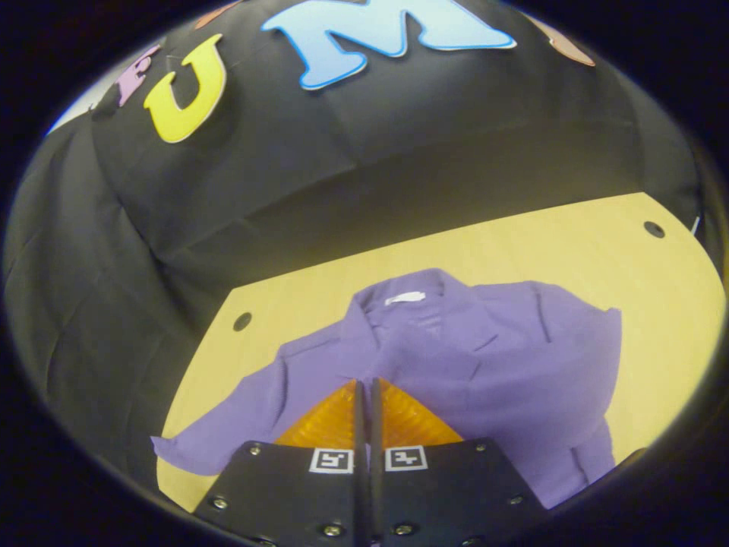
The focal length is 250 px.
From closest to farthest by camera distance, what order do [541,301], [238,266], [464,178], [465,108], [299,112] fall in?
1. [541,301]
2. [465,108]
3. [299,112]
4. [464,178]
5. [238,266]

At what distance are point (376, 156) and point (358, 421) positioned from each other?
38.3cm

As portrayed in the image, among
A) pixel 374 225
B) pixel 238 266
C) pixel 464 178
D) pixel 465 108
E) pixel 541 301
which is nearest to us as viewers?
pixel 541 301

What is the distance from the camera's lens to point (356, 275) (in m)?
0.44

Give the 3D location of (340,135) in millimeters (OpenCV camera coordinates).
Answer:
(-37, -244, 324)

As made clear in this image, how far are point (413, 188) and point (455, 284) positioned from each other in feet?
0.66

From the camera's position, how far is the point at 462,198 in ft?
1.26

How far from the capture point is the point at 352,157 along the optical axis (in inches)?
13.86

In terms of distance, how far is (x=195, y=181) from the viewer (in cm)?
40.0

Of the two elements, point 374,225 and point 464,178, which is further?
point 374,225

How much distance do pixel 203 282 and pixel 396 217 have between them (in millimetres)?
638

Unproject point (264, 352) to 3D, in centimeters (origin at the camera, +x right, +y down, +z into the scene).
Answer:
(-17.1, 15.3, 37.4)

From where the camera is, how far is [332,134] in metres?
0.32

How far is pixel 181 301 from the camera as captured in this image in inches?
29.41

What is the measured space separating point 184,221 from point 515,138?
2.419ft

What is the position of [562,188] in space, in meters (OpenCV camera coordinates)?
(0.378, -0.190, 0.327)

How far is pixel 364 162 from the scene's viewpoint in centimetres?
35.7

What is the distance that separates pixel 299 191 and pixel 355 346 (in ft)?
1.02

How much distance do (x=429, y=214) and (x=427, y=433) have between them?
401 millimetres

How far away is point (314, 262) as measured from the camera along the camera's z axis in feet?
1.75

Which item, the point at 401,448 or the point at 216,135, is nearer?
the point at 401,448

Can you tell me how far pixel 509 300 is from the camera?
0.25 meters

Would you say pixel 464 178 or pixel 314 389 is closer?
pixel 314 389
